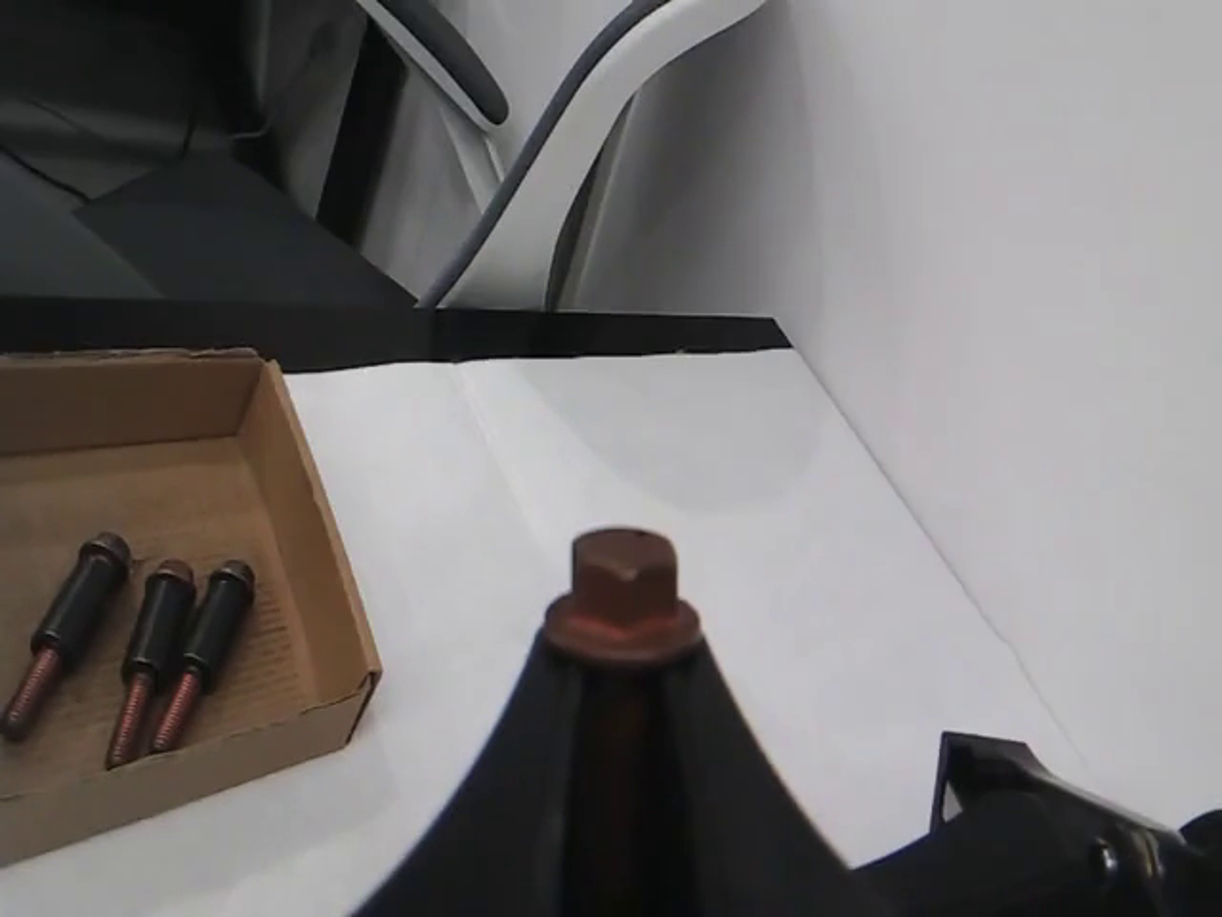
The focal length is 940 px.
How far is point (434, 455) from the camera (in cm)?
44.7
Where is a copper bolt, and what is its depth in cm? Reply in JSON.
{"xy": [621, 589], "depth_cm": 10.1}
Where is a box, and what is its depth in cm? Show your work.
Pixel: (316, 516)
Edges: (189, 354), (189, 801)
Size in the image = 801 - 354 = 447 px
Actual size ~ 16.9 cm
Depth = focal length * actual size / size in the image = 940 * 16.9 / 447 = 35.5 cm
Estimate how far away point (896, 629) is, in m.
0.485
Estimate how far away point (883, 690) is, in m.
0.450
